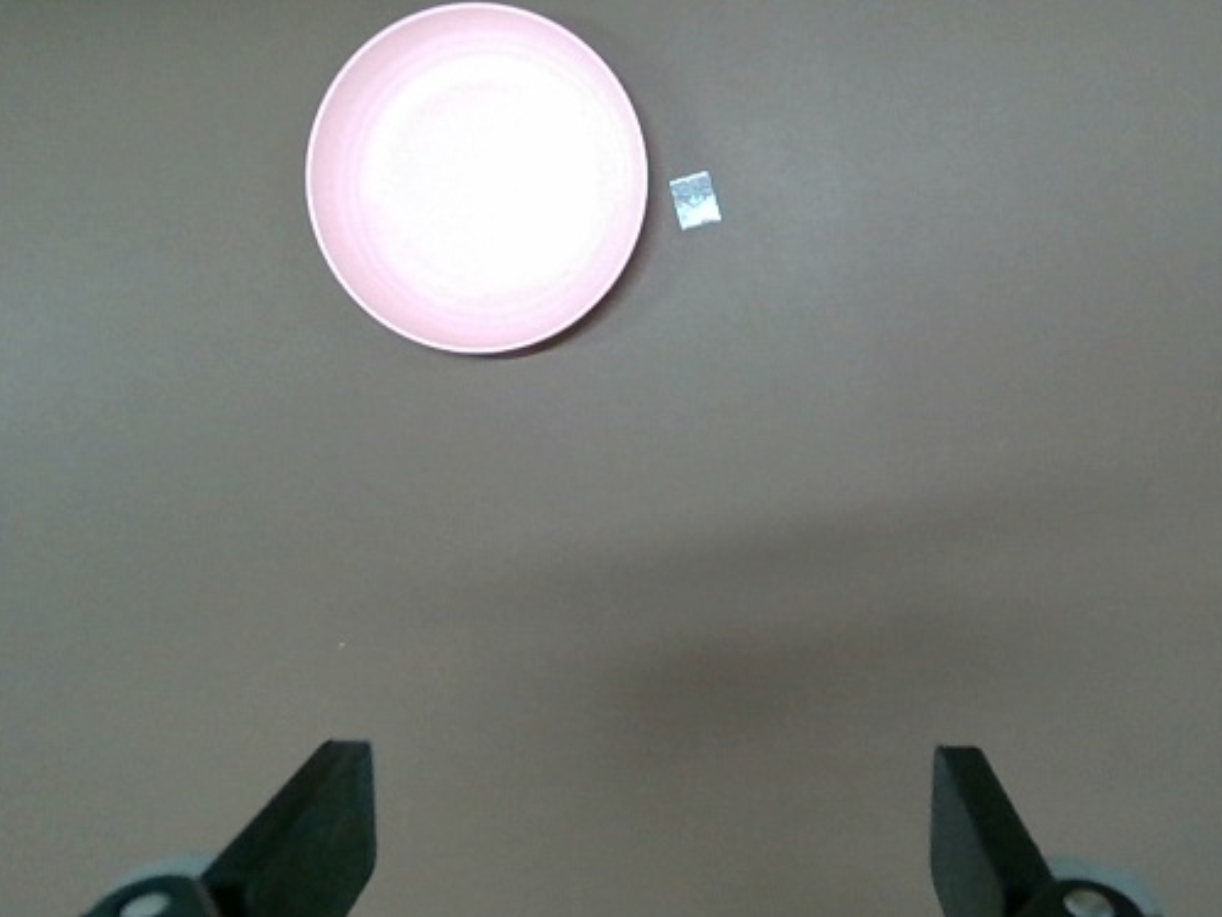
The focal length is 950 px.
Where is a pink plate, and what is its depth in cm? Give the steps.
Location: (477, 174)
Edge pixels: (323, 101), (629, 254)
Size in pixels = √((629 - 323)² + (254 - 101)²) = 342 px
True size ≈ 19.7 cm
Distance from the camera = focal length · true size / size in pixels = 950 · 19.7 / 342 = 54.7 cm
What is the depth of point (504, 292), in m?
0.56
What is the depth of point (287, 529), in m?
0.58
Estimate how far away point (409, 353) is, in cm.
57.3
